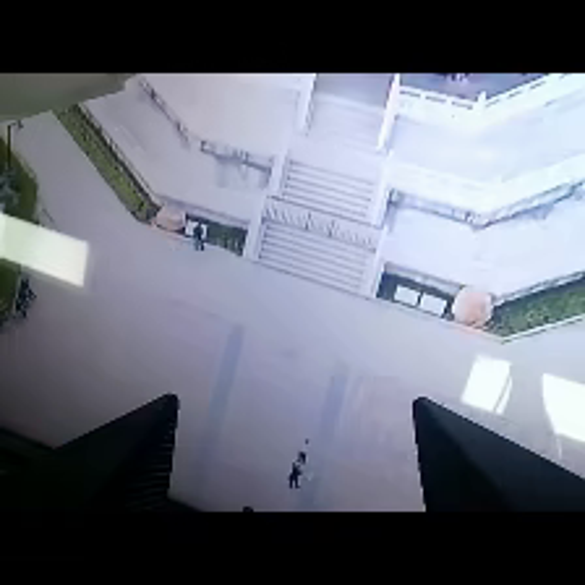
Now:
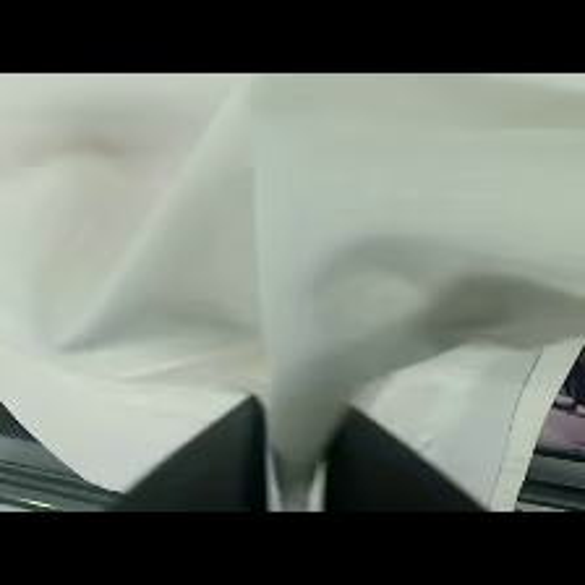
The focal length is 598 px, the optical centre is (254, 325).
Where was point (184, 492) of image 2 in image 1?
on the gripper
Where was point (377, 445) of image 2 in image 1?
on the gripper
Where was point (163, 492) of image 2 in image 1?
on the gripper
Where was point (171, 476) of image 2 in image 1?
on the gripper
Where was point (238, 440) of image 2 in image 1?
on the gripper
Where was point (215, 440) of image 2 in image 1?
on the gripper
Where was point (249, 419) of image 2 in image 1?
on the gripper
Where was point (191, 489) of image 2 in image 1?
on the gripper
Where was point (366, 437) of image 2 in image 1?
on the gripper
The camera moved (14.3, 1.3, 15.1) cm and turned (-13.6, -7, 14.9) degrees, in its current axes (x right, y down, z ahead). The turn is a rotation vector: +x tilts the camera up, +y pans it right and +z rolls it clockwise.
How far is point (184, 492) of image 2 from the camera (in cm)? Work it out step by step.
Same point in image 1: it moves with the camera, so can't triangulate
Depth by eye ≈ 10.6 cm
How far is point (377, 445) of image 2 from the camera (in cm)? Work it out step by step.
Same point in image 1: it moves with the camera, so can't triangulate
Depth by eye ≈ 12.7 cm
